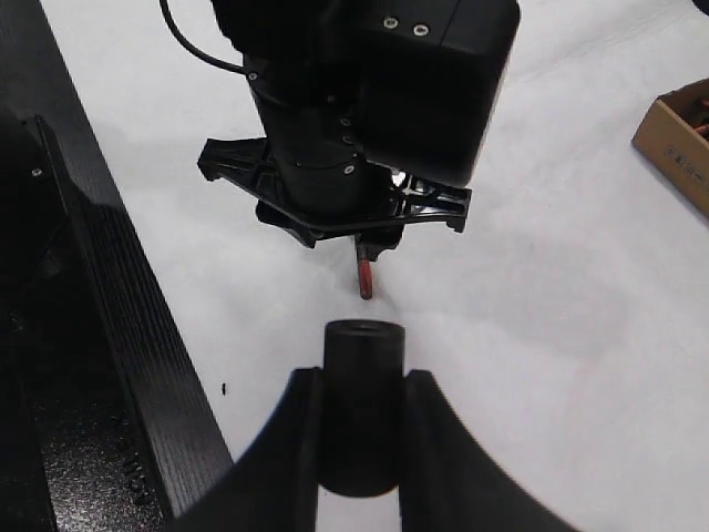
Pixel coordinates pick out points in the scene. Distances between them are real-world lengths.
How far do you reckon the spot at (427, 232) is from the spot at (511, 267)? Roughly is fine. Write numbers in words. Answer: Seven centimetres.
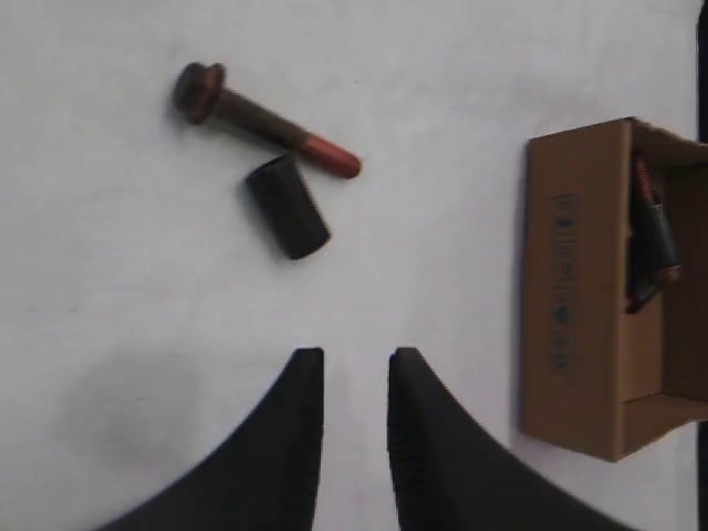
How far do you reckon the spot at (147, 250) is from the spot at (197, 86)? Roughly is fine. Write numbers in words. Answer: Five centimetres.
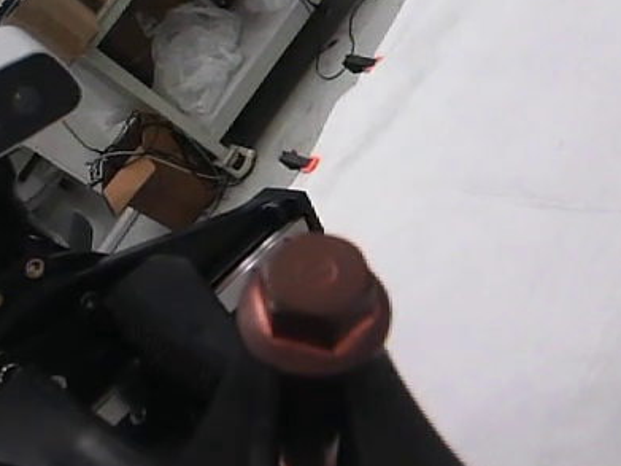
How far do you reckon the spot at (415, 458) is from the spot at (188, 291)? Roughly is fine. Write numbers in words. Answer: Nine centimetres.
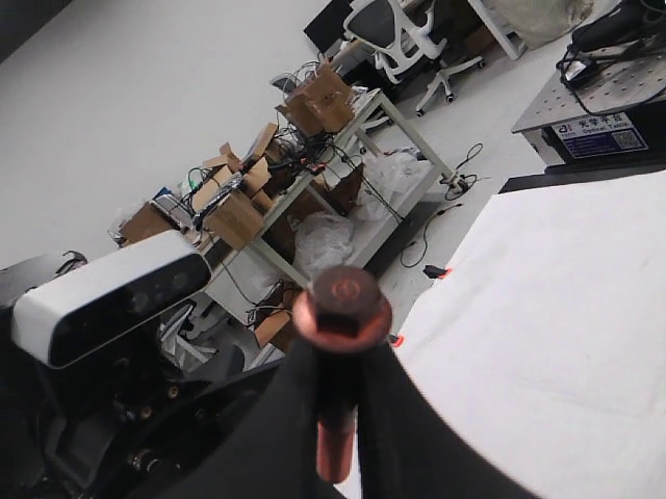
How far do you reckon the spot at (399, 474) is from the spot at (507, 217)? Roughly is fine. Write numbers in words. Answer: Seventy-four centimetres.
